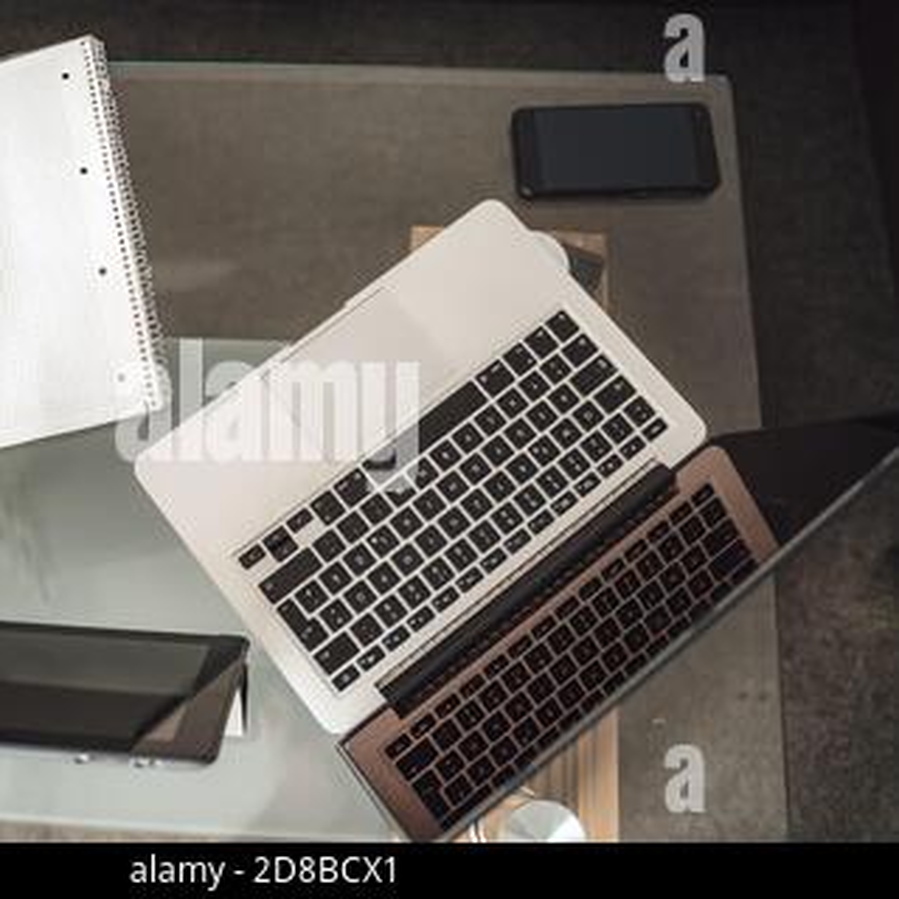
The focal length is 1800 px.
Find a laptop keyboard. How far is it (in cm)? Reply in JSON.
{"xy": [448, 498], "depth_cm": 124.3}
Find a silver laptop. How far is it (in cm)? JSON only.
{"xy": [417, 456], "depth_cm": 125.1}
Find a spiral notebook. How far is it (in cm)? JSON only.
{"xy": [1, 223], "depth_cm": 128.5}
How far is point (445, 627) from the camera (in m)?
1.23
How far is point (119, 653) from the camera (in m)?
1.21
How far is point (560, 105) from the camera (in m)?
1.33
